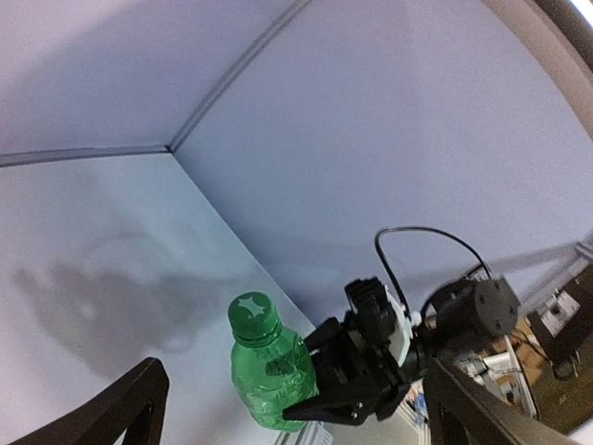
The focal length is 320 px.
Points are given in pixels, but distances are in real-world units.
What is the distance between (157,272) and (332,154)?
1.663 ft

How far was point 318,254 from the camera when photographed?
85.9cm

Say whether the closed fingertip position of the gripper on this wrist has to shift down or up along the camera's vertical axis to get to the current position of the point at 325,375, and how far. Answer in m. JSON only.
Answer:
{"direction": "down", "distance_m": 0.095}

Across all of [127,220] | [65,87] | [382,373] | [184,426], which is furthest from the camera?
[127,220]

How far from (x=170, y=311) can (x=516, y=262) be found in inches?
33.02

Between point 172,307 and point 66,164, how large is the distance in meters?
0.37

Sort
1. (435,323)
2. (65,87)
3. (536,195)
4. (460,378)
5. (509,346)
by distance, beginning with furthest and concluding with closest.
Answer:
(509,346), (536,195), (65,87), (435,323), (460,378)

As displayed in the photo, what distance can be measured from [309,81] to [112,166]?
537 mm

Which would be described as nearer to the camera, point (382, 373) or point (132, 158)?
point (382, 373)

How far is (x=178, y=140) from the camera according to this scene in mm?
916

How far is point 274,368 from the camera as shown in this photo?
18.7 cm

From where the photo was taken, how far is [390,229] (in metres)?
0.79

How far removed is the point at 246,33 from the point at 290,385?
2.638 feet

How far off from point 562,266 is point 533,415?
1.335 ft

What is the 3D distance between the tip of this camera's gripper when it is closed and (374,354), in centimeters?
17.8

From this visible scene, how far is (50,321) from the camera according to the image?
0.34 meters

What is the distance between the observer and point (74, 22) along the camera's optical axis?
0.35 meters

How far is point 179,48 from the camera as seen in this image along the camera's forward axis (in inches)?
23.58

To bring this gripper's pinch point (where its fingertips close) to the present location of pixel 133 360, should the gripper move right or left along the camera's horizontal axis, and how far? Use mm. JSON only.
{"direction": "left", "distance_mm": 246}

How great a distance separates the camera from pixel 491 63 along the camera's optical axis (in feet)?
2.04

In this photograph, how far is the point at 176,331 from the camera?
508 millimetres

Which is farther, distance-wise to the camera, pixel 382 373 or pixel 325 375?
pixel 325 375

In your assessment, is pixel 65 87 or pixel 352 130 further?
pixel 352 130

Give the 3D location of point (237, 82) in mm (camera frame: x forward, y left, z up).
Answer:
(838, 162, 386)

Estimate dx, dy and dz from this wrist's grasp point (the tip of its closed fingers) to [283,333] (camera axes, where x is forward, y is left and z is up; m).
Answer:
(0.109, 0.007, -0.024)

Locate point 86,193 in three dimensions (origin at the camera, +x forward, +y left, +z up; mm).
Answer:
(536, 415, 49)

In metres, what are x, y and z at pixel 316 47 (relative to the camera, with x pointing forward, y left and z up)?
(0.754, -0.058, 0.451)
